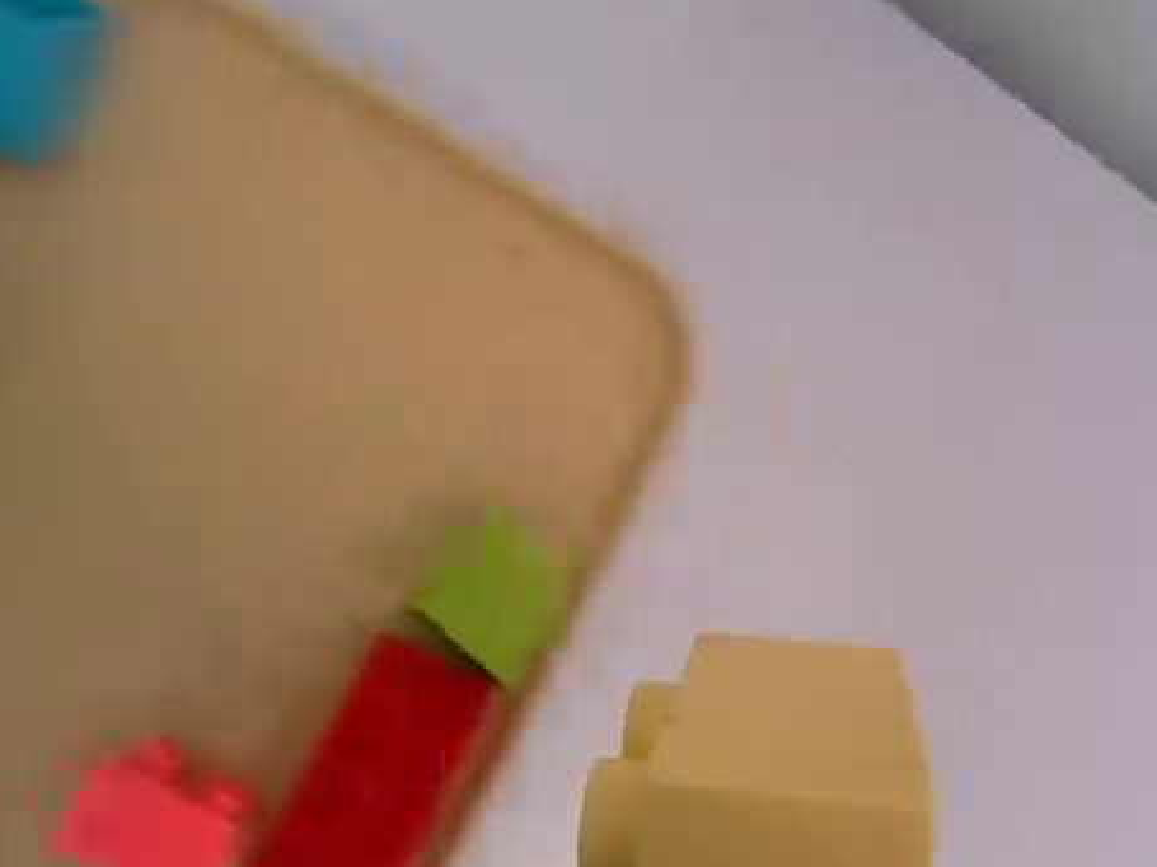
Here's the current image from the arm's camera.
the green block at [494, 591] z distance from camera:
22.7cm.
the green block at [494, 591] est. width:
3.3cm.
